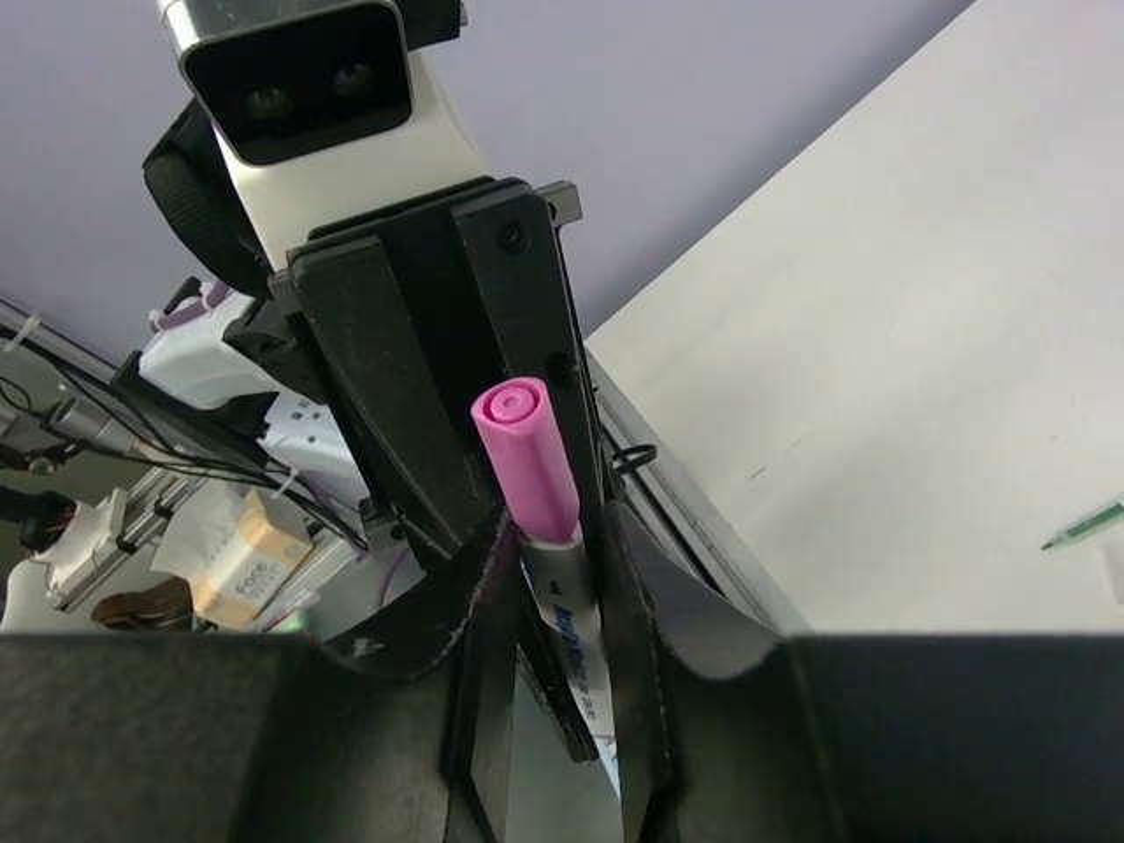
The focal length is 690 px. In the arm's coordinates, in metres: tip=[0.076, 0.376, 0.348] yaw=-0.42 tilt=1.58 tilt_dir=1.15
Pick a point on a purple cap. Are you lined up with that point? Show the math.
Purple cap: at (513, 413)
Going straight down, the gripper lands at: (927, 810)
Error right in the image: about 0.017 m, ignoring height (the point only appears left of the landing spot because of the viewpoint)
Error up in the image: about -0.007 m, ignoring height (the point only appears above the landing spot because of the viewpoint)
Image right, in the arm's axes = (cos(yaw), sin(yaw)) = (cos(-0.42), sin(-0.42)) = (0.913, -0.408)
Image up, in the arm's axes = (-sin(yaw), cos(yaw)) = (0.408, 0.913)
Move = error right * image right + error up * image up = 0.017 * (0.913, -0.408) + (-0.007) * (0.408, 0.913) = (0.013, -0.013) m
New position = tip + move = (0.076, 0.376) + (0.013, -0.013) = (0.089, 0.363) m
Distance to move = sqrt(0.013^2 + (-0.013)^2) = 0.018 m
Lined up (within 0.02 m)? 0.018 < 0.02, so yes
